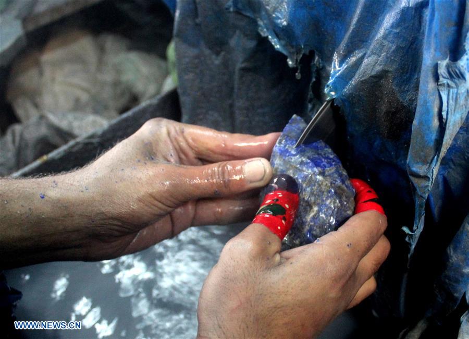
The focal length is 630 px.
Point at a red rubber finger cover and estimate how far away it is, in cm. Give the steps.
Pixel: (279, 205)
Opposite edges: (272, 232), (286, 174)
Span in the image = √((286 − 272)² + (232 − 174)²) = 60 px
True span ≈ 3.7 cm
Distance = focal length × true span / span in the image = 630 × 3.7 / 60 = 38.9 cm
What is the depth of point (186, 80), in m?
0.577
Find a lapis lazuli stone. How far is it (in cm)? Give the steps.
Pixel: (313, 185)
Opposite edges: (294, 115), (325, 233)
Span in the image = √((325 − 294)² + (233 − 115)²) = 122 px
True span ≈ 8.0 cm
Distance = focal length × true span / span in the image = 630 × 8.0 / 122 = 41.3 cm
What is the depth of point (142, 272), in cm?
51.6
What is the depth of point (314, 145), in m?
0.425
